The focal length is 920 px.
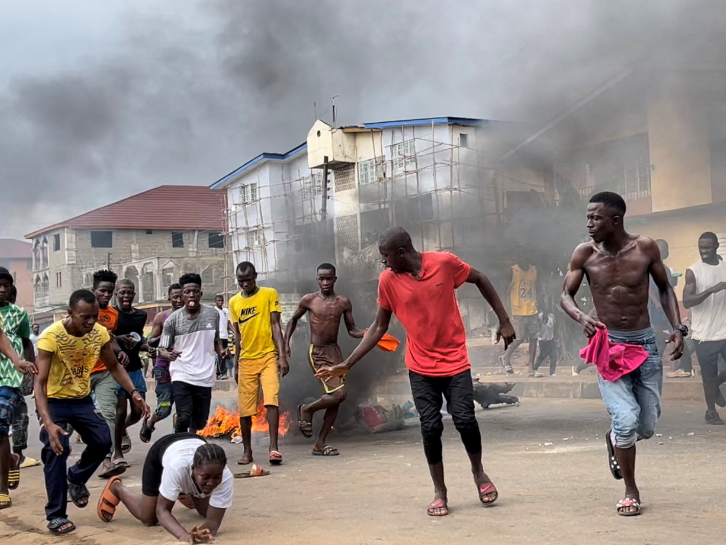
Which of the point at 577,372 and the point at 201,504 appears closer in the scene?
the point at 201,504

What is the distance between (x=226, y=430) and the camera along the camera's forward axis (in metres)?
9.51

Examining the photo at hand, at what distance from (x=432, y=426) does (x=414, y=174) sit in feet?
67.1

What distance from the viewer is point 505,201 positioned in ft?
49.4

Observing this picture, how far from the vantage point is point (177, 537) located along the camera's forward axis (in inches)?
180

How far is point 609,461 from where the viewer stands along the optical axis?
455 centimetres

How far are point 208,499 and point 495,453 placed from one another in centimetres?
305

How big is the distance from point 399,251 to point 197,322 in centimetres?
329

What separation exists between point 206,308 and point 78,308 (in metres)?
2.44

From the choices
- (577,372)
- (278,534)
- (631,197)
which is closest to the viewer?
(278,534)

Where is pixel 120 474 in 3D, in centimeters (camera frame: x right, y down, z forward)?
(-185, 155, 727)

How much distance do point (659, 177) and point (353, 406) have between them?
1045cm

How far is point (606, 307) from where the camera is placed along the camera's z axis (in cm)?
457

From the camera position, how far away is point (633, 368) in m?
4.37

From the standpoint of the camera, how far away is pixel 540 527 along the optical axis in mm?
4124

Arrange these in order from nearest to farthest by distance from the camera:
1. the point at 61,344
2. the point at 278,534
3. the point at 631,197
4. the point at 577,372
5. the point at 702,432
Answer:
the point at 278,534 < the point at 61,344 < the point at 702,432 < the point at 577,372 < the point at 631,197

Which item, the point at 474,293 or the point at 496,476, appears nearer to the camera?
the point at 496,476

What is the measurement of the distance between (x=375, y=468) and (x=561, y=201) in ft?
28.7

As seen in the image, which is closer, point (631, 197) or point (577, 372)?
point (577, 372)

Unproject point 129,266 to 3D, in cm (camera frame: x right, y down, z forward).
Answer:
(-952, -25, 3862)

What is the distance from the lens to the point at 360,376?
943 cm

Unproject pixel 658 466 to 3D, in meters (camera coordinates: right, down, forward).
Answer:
(1.92, 1.26, 5.90)

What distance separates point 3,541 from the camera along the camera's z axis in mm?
5322
